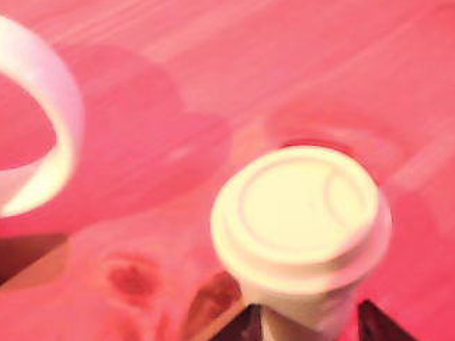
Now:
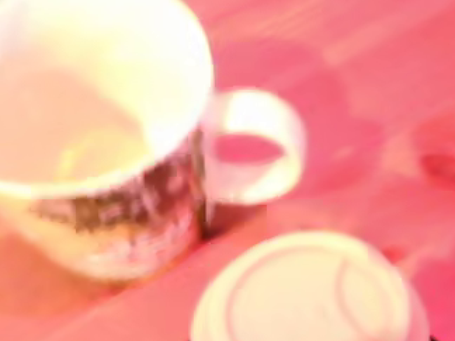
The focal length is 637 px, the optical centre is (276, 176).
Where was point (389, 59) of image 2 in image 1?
[229, 48]
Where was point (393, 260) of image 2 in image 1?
hidden
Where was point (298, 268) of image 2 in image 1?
moved
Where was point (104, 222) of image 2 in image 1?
out of view
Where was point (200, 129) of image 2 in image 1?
out of view
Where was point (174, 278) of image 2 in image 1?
out of view
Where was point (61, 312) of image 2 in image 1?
out of view
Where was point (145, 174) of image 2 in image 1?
out of view
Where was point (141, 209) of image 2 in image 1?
out of view
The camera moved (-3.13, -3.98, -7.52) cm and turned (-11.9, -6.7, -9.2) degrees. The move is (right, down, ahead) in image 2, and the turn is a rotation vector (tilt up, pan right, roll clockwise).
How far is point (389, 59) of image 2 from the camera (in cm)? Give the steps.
Same point in image 1: (229, 48)
Lens distortion: small
Without the rotation = (229, 48) rotated by (11.9, 6.7, 9.2) degrees = (337, -98)
Parallax in y = -98 - 59 = -157 px
Pixels from centre = -98 - 176 = -274 px
Depth = (focal length × move down - pixels from centre × move ahead) / parallax = (637 × (-3.98) - (-274) × (-7.52)) / (-157) = (-2535.26 - 2060.48) / (-157) = -4595.74 / (-157) = 29.3 cm
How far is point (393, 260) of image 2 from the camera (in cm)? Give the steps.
Same point in image 1: hidden, so can't triangulate
Estimated depth ≈ 24.1 cm
